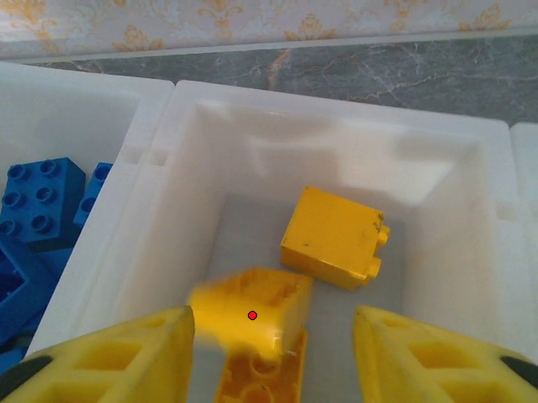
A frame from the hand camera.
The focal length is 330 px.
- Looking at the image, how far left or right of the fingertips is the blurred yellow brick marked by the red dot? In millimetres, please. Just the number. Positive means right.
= -7
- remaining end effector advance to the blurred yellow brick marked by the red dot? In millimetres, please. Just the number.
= 8
